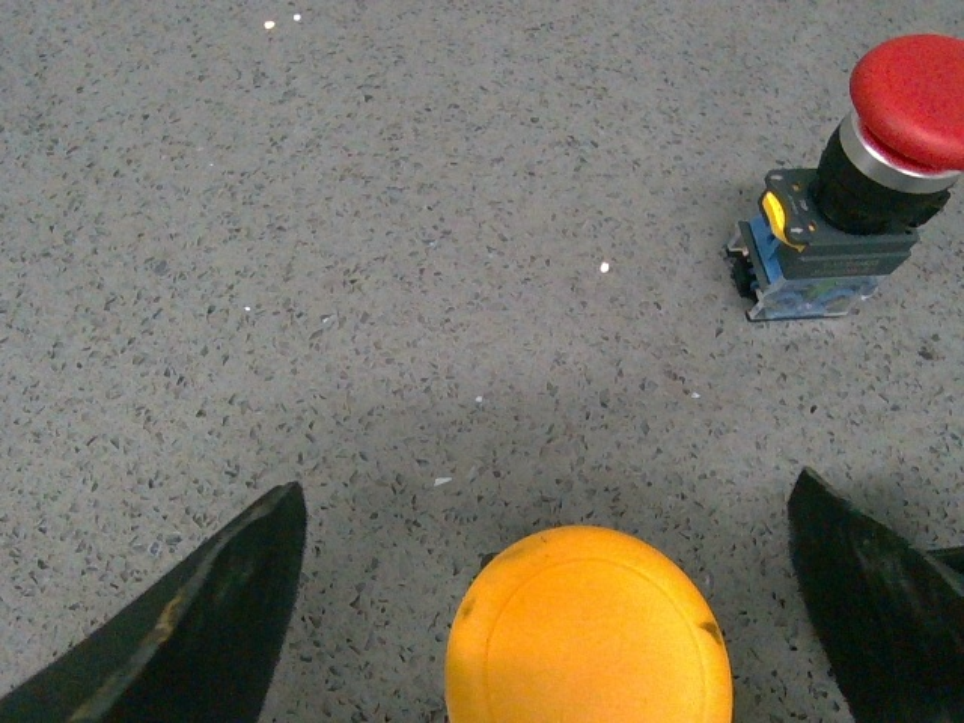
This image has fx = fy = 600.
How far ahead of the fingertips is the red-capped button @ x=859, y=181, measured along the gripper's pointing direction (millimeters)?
68 millimeters
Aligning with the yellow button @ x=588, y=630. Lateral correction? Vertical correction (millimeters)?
right: 4 millimeters, down: 3 millimeters
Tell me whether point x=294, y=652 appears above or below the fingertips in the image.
below
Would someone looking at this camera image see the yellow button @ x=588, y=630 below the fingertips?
yes
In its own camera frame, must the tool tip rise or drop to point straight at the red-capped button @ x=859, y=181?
up
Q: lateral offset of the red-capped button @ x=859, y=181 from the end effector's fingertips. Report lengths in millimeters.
right: 81 millimeters
